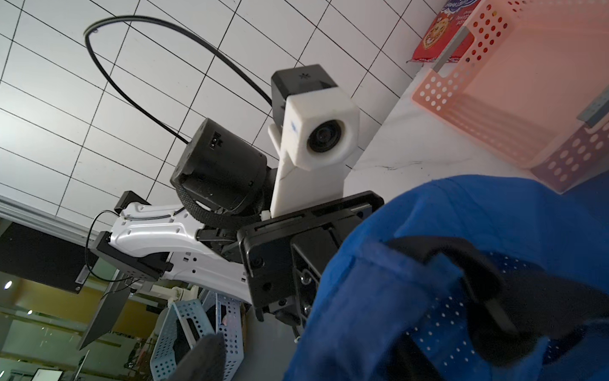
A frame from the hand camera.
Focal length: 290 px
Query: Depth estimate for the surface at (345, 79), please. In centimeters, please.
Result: 73.1
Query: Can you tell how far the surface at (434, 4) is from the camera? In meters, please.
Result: 0.703
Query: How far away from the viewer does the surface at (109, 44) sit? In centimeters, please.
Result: 60.0
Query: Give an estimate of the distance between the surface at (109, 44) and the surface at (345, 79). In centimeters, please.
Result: 53.5
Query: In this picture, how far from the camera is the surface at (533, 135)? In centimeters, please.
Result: 40.0
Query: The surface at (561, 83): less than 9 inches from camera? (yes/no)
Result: No
